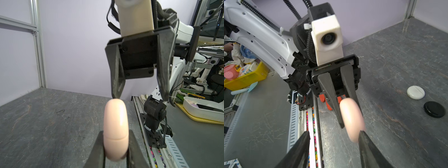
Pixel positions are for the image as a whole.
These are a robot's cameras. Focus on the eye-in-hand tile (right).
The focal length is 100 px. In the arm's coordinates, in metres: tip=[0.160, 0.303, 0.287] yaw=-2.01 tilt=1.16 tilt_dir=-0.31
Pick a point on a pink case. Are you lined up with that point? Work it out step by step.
Pink case: at (352, 119)
Where the gripper would land if it went straight down: (357, 154)
Gap right in the image ~ 0.020 m (measured parallel to the ground, though from here the point appears left of the landing spot)
Gap up in the image ~ 0.016 m
Image right, in the arm's axes = (cos(yaw), sin(yaw)) = (cos(-2.01), sin(-2.01)) = (-0.425, -0.905)
Image up, in the arm's axes = (-sin(yaw), cos(yaw)) = (0.905, -0.425)
Move = gap right * image right + gap up * image up = 0.020 * (-0.425, -0.905) + 0.016 * (0.905, -0.425) = (0.006, -0.025) m
Goal = tip + move = (0.160, 0.303) + (0.006, -0.025) = (0.166, 0.278) m
Length of the move = sqrt(0.006**2 + (-0.025)**2) = 0.026 m
Lined up (within 0.02 m)? 0.026 >= 0.02, so no
